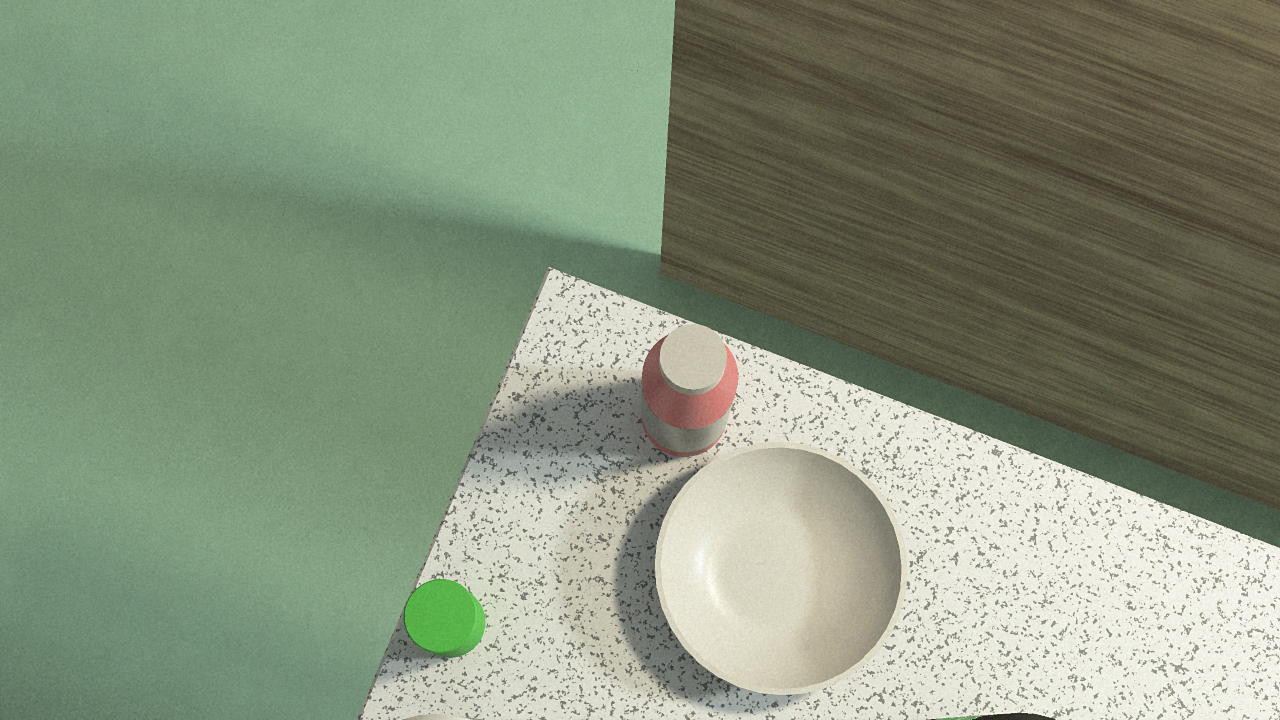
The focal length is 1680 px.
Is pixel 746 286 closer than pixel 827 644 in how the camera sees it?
No

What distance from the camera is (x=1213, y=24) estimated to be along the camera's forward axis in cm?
84.6

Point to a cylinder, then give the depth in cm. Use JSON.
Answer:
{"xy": [444, 618], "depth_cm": 80.9}

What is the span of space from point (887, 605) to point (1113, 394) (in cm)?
71.9

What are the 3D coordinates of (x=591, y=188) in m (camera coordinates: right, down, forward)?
(-0.049, -0.174, 1.704)

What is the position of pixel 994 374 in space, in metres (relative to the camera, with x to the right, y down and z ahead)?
(0.331, 0.014, 1.568)

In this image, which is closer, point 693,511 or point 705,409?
point 705,409

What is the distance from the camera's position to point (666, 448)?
86.5 centimetres

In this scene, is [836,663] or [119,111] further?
[119,111]

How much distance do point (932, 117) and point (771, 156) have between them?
198 mm

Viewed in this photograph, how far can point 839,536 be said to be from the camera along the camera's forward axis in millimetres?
863

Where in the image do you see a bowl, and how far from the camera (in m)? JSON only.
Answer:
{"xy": [781, 568], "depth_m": 0.861}

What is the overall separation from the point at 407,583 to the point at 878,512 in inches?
33.57

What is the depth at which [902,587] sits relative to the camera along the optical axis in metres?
0.83

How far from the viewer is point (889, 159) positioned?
3.853ft

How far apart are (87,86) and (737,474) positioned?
111.9 centimetres

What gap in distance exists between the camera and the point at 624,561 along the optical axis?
0.86 metres

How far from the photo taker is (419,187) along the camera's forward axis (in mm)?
1703

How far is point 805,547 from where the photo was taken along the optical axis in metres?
0.86
